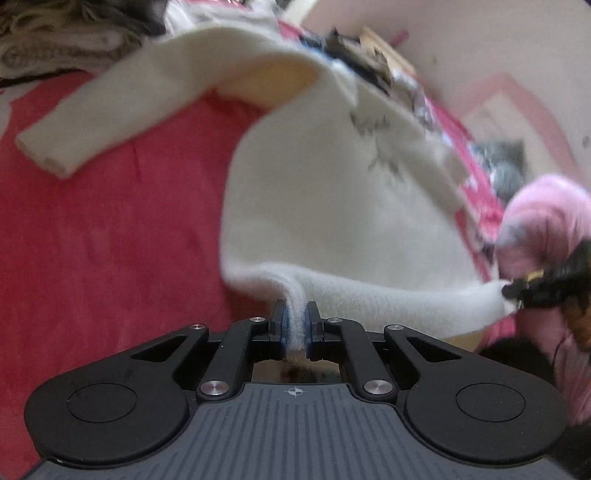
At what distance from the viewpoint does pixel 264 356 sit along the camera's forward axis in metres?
0.097

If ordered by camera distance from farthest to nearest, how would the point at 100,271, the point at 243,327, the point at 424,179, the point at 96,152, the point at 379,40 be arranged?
the point at 379,40
the point at 424,179
the point at 96,152
the point at 100,271
the point at 243,327

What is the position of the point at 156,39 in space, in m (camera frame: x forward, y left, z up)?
(0.200, 0.149, 0.211)

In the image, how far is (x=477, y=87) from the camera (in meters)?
1.220

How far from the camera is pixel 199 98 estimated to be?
24.8cm

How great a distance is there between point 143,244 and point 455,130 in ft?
4.848

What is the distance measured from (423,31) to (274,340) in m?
2.246

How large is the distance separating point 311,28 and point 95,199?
1881mm

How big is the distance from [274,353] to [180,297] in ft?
0.350

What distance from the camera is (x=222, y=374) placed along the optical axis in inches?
2.59

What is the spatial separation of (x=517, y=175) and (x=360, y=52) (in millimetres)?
995

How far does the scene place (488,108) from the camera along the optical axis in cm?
119.5

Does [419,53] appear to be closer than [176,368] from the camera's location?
No

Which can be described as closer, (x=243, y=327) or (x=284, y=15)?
(x=243, y=327)

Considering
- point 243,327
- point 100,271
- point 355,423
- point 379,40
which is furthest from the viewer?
point 379,40

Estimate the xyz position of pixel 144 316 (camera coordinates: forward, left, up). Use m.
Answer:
(0.153, 0.099, -0.049)

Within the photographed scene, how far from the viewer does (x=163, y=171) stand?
0.208m

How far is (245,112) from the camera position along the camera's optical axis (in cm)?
27.9

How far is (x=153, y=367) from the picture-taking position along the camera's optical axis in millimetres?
64

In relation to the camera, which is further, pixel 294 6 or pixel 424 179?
pixel 294 6

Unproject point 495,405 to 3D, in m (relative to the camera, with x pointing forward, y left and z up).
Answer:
(0.044, -0.048, -0.040)

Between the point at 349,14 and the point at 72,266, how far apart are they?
6.601ft

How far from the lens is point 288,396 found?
5.9 cm
